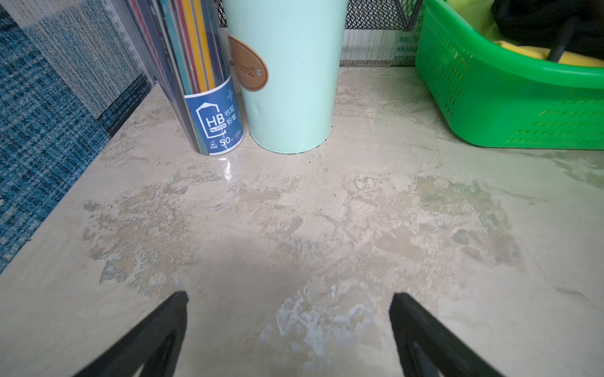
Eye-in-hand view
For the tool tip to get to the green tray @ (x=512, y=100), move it 190 millimeters right, 66 millimeters up and 133 millimeters forward.
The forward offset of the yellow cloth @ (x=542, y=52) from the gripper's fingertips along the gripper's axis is 126 millimeters.
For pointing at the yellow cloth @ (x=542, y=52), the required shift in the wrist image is up.
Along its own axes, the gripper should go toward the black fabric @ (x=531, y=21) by 198 millimeters right and 122 millimeters up.
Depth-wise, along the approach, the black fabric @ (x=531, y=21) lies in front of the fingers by 153 millimeters.
